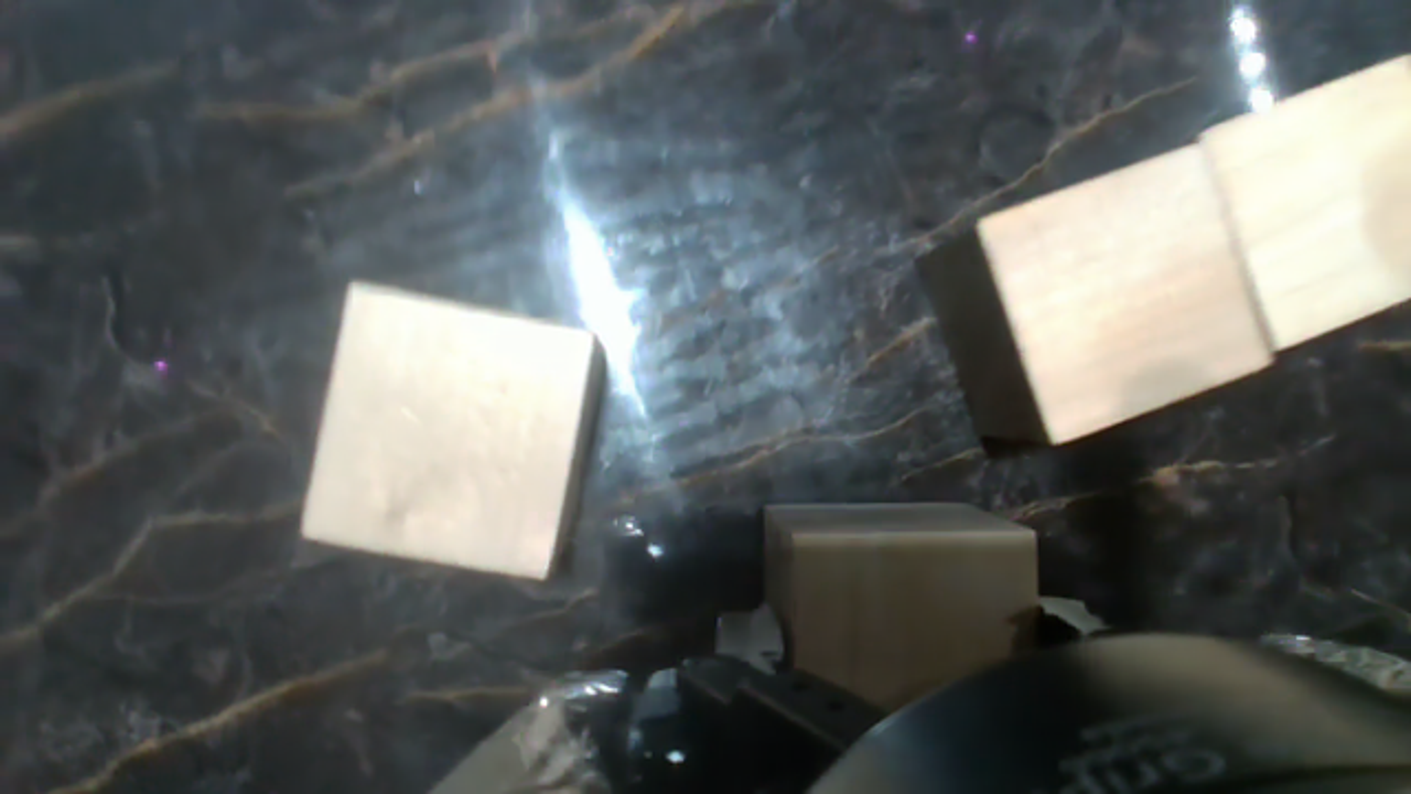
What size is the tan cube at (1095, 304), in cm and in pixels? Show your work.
Actual span ≈ 6.4 cm
Opposite edges: (954, 355), (1236, 254)
Span in the image = √((1236 - 954)² + (355 - 254)²) = 300 px
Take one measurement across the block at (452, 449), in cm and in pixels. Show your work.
Actual span ≈ 5.0 cm
Opposite edges: (430, 561), (480, 310)
Span in the image = √((480 - 430)² + (561 - 310)²) = 256 px
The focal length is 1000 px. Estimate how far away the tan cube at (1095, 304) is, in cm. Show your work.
Depth = focal length × actual span / span in the image = 1000 × 6.4 / 300 = 21.3 cm
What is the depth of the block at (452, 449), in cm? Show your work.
Depth = focal length × actual span / span in the image = 1000 × 5.0 / 256 = 19.5 cm
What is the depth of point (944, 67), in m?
0.253
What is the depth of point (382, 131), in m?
0.242
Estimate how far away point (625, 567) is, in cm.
24.8
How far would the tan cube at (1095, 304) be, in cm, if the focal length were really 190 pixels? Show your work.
Depth = focal length × actual span / span in the image = 190 × 6.4 / 300 = 4.1 cm
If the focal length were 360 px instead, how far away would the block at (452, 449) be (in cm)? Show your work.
Depth = focal length × actual span / span in the image = 360 × 5.0 / 256 = 7.0 cm
